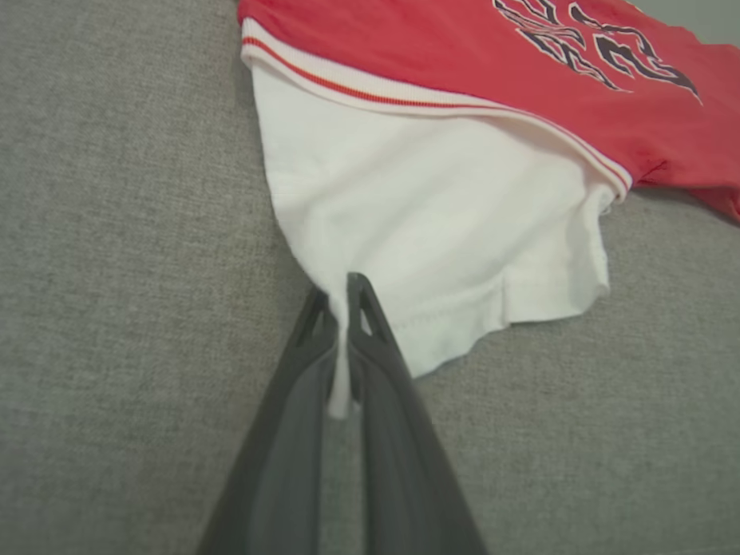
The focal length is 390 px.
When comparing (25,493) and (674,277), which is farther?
(674,277)

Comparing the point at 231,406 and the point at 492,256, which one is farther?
the point at 492,256

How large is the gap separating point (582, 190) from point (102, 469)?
18.8 centimetres

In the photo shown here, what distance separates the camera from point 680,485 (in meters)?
0.14

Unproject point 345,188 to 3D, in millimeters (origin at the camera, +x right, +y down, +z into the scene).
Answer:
(-8, -30, 131)

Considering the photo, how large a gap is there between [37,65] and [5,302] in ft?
0.26

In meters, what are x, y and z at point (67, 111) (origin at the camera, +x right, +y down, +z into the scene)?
(-0.091, -0.050, 0.105)

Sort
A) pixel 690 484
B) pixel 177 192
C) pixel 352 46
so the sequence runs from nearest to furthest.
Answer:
pixel 177 192, pixel 690 484, pixel 352 46

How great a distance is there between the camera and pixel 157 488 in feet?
0.28

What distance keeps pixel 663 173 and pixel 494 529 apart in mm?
171

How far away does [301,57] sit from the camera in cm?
14.8

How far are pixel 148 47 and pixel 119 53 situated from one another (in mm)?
10

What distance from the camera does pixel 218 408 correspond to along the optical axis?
9.5 centimetres

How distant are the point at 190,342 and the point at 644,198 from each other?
0.655 feet

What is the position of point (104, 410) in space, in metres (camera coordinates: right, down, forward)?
(-0.062, 0.031, 0.085)

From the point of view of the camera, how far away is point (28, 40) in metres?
0.11

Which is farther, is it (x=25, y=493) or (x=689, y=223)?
(x=689, y=223)

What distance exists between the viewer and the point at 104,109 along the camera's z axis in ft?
0.36

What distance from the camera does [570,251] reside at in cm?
15.5

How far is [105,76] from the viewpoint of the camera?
114 millimetres

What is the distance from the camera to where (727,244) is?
194mm

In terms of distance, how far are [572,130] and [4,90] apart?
8.59 inches

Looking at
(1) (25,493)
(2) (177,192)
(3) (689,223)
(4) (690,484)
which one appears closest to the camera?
(1) (25,493)
